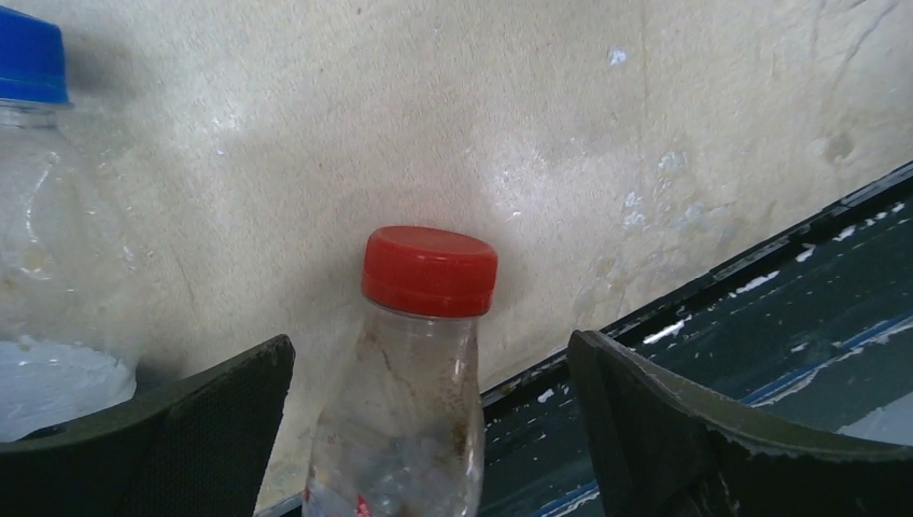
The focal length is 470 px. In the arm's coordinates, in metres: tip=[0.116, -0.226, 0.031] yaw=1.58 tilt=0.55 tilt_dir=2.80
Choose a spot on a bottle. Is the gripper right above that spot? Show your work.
Bottle: pixel (397, 452)
Spot straight below the gripper: (439, 337)
Gap right in the image ≈ -0.015 m
Gap up in the image ≈ -0.030 m
Image right, in the arm's axes = (cos(yaw), sin(yaw)) = (cos(1.58), sin(1.58)) = (-0.009, 1.000)
Image up, in the arm's axes = (-sin(yaw), cos(yaw)) = (-1.000, -0.009)
Move = gap right * image right + gap up * image up = -0.015 * (-0.009, 1.000) + (-0.030) * (-1.000, -0.009) = (0.030, -0.015) m
Target = tip + move = (0.116, -0.226) + (0.030, -0.015) = (0.146, -0.241) m
Distance to move = sqrt(0.030^2 + (-0.015)^2) = 0.034 m
Lined up (within 0.02 m)? 0.034 >= 0.02, so no
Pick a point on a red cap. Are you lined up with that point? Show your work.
Red cap: pixel (429, 271)
Spot straight below the gripper: (439, 337)
Gap right in the image ≈ -0.004 m
Gap up in the image ≈ 0.025 m
Image right, in the arm's axes = (cos(yaw), sin(yaw)) = (cos(1.58), sin(1.58)) = (-0.009, 1.000)
Image up, in the arm's axes = (-sin(yaw), cos(yaw)) = (-1.000, -0.009)
Move = gap right * image right + gap up * image up = -0.004 * (-0.009, 1.000) + 0.025 * (-1.000, -0.009) = (-0.025, -0.004) m
Target = tip + move = (0.116, -0.226) + (-0.025, -0.004) = (0.091, -0.230) m
Distance to move = sqrt((-0.025)^2 + (-0.004)^2) = 0.025 m
Lined up (within 0.02 m)? 0.025 >= 0.02, so no
